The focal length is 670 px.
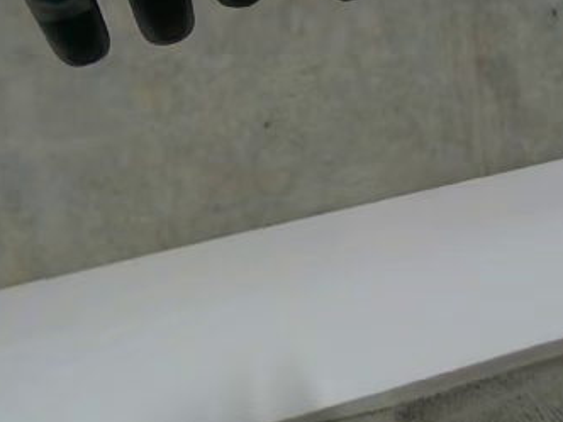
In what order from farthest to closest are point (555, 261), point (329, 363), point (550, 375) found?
point (555, 261)
point (329, 363)
point (550, 375)

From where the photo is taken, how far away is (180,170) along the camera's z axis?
2.186 feet

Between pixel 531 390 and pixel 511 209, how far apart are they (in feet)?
0.94

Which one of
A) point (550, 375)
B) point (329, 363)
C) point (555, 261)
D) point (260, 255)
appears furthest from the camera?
point (260, 255)

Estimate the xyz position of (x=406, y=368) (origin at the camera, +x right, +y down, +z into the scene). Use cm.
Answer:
(6.7, 8.5, 34.8)

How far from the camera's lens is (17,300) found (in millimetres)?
626

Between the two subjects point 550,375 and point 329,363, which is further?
point 329,363

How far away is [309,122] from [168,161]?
5.54 inches

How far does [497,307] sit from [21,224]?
0.47m

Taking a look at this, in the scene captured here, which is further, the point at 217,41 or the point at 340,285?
the point at 217,41

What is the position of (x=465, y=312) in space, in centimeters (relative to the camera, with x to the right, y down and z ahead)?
(11.2, 6.2, 39.3)

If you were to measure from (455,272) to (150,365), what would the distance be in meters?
0.21

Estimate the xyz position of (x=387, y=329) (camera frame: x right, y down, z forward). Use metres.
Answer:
(0.064, 0.072, 0.396)

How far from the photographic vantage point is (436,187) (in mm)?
688

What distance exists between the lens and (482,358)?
340 mm

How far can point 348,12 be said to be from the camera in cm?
64.2

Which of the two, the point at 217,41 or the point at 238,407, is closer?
the point at 238,407

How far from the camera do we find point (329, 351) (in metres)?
0.38

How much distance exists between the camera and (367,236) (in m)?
0.58

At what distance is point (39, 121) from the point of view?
645 millimetres

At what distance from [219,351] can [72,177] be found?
1.019 ft

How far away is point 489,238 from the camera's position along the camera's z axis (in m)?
0.51

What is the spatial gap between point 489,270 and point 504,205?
0.15 meters
